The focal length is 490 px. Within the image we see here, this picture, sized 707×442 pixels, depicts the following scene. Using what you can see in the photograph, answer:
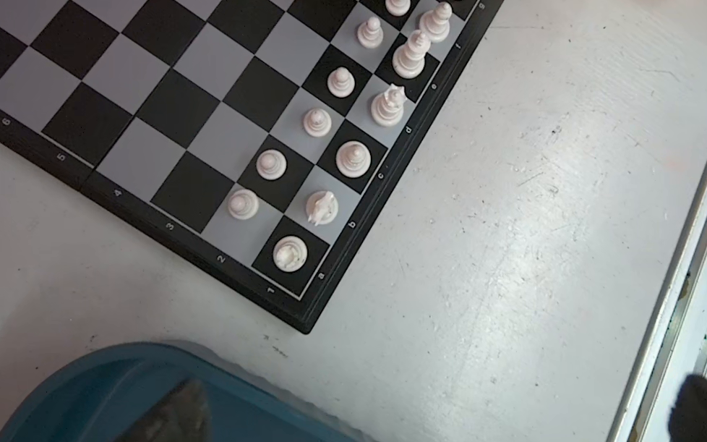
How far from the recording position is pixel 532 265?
0.320 metres

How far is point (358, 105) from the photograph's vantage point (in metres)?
0.295

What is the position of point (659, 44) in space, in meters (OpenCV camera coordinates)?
(0.235, -0.125, 0.325)

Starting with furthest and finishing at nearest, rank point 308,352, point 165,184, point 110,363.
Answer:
point 308,352 > point 165,184 > point 110,363

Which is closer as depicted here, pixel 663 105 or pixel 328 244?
pixel 328 244

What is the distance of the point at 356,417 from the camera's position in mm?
314

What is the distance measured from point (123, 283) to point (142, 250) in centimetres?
1.8

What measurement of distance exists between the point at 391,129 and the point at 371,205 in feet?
0.148

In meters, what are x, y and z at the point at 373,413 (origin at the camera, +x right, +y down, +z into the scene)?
(0.016, 0.104, 0.315)

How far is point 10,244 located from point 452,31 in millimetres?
275

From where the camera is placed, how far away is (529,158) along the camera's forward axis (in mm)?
319

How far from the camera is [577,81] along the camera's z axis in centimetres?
32.1

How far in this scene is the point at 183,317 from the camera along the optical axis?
1.008 ft

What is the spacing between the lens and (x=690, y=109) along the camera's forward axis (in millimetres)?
326

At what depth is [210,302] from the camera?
308mm

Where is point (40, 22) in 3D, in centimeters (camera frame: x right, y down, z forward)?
(-16.9, -10.5, 28.5)

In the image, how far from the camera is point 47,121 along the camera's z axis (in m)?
0.287

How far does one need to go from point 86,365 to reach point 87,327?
0.229 ft

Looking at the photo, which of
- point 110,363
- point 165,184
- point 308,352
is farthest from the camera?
point 308,352

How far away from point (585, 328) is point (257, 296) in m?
0.212

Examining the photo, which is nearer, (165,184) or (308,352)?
(165,184)

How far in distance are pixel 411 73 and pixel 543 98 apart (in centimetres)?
10.3

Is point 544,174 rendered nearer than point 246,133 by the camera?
No
